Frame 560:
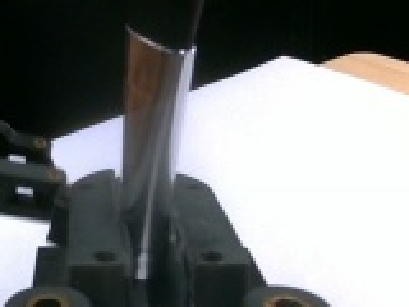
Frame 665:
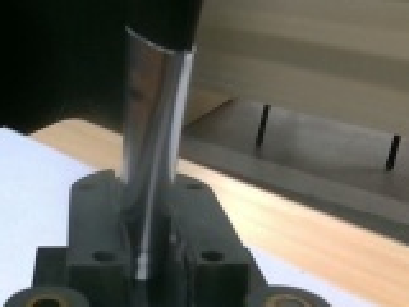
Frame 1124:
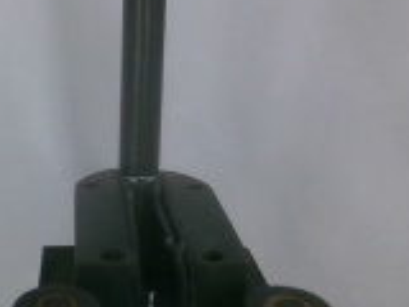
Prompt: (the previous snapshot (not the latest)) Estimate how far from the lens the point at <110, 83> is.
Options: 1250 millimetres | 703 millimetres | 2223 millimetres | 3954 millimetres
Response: 1250 millimetres

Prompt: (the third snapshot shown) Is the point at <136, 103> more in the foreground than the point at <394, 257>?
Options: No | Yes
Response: Yes

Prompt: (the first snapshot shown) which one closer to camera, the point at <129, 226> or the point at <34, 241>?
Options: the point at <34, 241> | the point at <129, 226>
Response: the point at <129, 226>

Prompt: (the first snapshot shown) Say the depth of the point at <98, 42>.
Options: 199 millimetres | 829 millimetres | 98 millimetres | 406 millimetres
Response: 829 millimetres

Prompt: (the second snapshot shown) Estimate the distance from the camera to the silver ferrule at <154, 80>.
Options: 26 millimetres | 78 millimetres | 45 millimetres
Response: 78 millimetres

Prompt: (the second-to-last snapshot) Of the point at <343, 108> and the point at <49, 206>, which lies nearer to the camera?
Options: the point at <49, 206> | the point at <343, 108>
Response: the point at <49, 206>

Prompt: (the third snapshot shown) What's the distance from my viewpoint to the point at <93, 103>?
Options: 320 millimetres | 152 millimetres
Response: 152 millimetres

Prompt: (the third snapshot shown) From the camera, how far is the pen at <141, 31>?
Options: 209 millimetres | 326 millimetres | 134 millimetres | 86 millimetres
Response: 86 millimetres

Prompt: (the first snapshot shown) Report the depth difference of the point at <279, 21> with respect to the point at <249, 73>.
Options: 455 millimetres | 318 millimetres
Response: 455 millimetres

